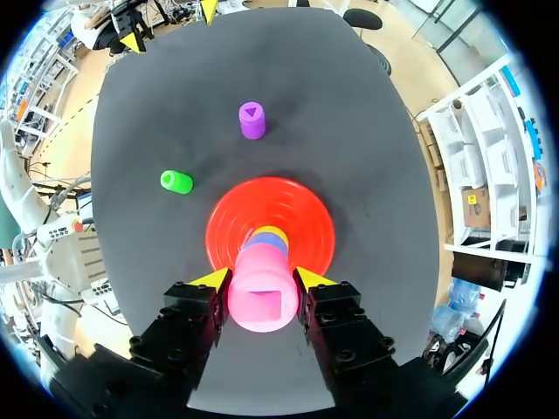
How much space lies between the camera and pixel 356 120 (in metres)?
0.256

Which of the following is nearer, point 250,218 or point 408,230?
point 250,218

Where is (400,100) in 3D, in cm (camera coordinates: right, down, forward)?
(26.4, -20.8, 25.7)

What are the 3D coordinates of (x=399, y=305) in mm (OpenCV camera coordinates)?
(245, 190, 242)

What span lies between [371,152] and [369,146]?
0.010 m

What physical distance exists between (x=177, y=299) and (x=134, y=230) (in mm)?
260

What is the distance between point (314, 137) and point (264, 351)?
357 millimetres

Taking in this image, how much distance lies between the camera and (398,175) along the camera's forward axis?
0.252 m

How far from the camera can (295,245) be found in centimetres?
22.6

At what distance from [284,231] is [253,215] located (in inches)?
1.69

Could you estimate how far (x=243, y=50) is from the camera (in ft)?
0.861

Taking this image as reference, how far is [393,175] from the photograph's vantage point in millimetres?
252

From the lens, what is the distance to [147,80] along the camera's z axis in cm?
26.1

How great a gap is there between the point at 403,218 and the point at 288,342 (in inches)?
11.04

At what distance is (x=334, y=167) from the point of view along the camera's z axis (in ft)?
0.831

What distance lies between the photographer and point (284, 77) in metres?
0.259

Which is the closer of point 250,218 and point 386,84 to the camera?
point 250,218

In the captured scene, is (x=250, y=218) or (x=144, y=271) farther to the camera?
(x=144, y=271)

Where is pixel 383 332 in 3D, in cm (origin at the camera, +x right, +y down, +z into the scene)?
(22.0, 24.8, 24.0)

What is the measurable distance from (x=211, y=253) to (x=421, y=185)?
366 millimetres

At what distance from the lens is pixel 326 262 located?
0.225 meters
